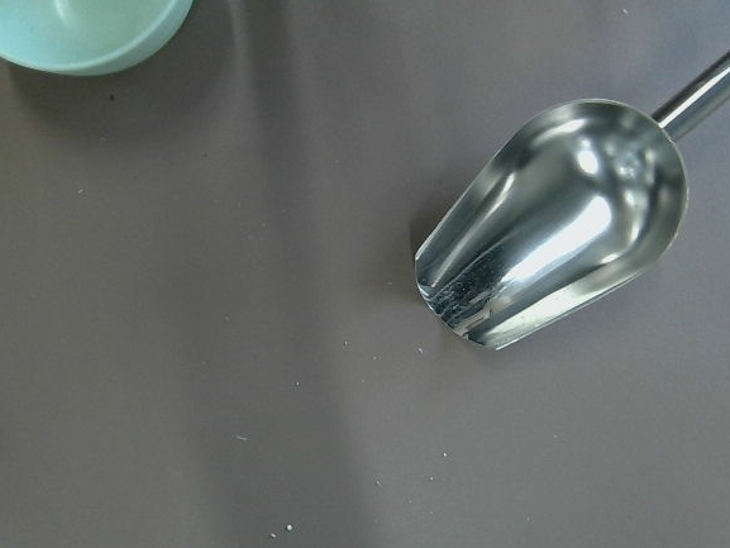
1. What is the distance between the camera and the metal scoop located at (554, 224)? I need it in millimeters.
308mm
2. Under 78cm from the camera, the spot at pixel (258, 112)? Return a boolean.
True
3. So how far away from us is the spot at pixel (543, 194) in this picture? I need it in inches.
12.1in
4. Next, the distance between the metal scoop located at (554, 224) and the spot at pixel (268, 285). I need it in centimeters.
16.3cm
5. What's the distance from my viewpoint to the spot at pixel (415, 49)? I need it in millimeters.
333mm
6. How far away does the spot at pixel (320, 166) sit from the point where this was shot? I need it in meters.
0.339m
